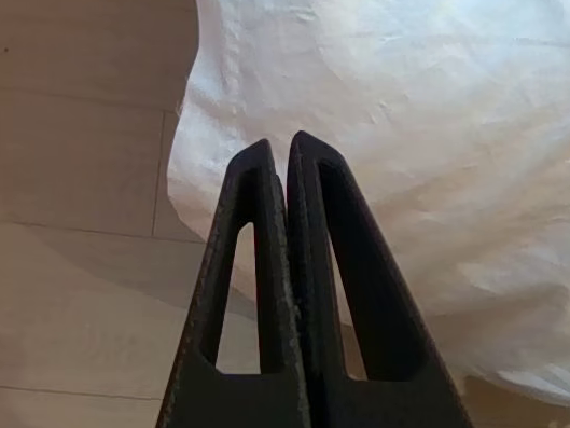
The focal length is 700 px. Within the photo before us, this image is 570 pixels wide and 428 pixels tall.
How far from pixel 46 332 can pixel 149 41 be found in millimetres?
463

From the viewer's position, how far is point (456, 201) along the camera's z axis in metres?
0.459

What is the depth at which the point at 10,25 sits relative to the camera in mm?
968

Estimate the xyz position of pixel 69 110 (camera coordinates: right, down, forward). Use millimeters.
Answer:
(-292, -142, 925)

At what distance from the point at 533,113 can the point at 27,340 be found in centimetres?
59.4

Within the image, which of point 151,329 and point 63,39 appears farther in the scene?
point 63,39

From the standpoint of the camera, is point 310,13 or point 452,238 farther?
point 452,238

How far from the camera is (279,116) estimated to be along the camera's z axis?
455 mm

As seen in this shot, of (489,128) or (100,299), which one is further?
(100,299)

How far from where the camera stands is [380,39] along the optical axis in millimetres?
414

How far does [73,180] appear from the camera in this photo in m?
0.875

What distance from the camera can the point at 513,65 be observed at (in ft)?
1.345

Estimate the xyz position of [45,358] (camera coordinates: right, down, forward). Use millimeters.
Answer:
(-267, 161, 766)

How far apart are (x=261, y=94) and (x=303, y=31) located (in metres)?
0.053

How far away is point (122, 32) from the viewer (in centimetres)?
101.2

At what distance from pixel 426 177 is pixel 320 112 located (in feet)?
0.257

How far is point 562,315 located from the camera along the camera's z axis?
0.512 metres
